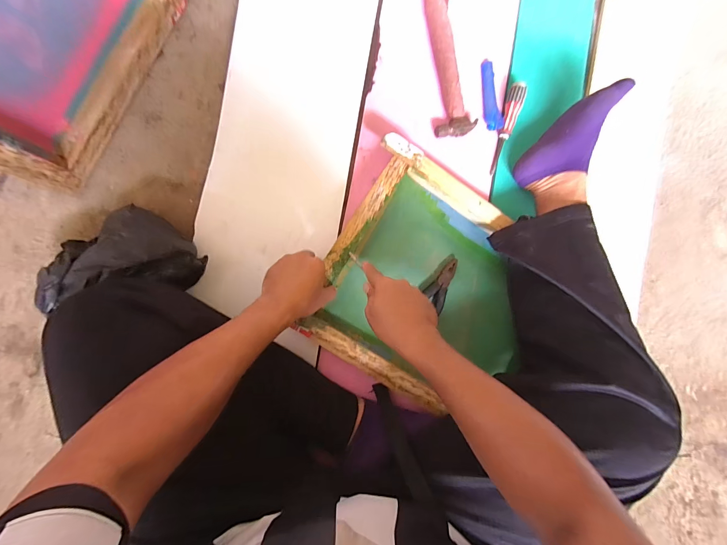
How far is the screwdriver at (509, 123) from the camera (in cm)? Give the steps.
Opposite edges: (521, 81), (492, 175)
Physical size across the line of sight ≈ 18.7 cm
Size in pixels = √((521 − 492)² + (175 − 81)²) = 98 px
Focal length ≈ 320 px
Depth = focal length × physical size ÷ size in pixels = 320 × 18.7 ÷ 98 = 61.1 cm
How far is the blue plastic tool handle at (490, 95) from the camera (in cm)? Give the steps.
Opposite edges: (483, 60), (498, 131)
Physical size across the line of sight ≈ 14.0 cm
Size in pixels = √((498 − 483)² + (131 − 60)²) = 73 px
Depth = focal length × physical size ÷ size in pixels = 320 × 14.0 ÷ 73 = 61.4 cm
